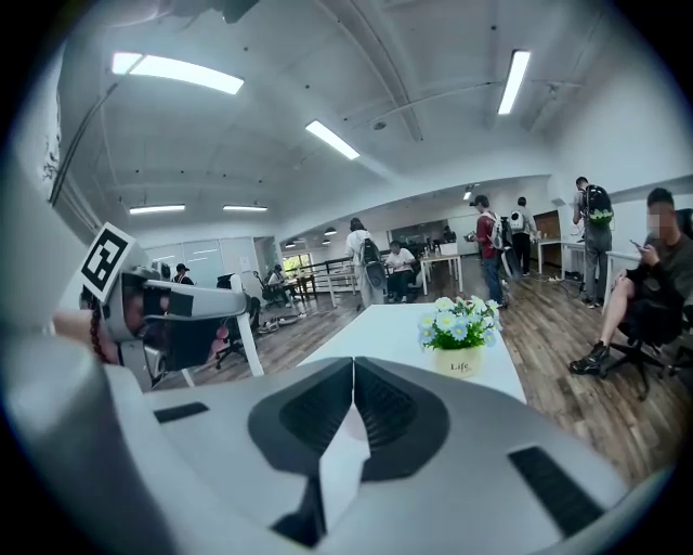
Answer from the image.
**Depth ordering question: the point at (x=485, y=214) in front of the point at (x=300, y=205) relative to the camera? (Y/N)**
Y.

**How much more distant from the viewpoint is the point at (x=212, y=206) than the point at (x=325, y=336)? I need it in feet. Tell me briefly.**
Something like 4.8 ft.

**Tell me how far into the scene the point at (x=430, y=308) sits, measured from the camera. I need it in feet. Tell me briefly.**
Depth: 2.4 ft.

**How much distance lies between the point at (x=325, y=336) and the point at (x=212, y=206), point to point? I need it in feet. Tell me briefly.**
That's roughly 16.0 ft.

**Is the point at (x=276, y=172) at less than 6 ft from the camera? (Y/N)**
N.

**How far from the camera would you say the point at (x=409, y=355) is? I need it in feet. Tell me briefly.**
I'd estimate 1.4 ft.

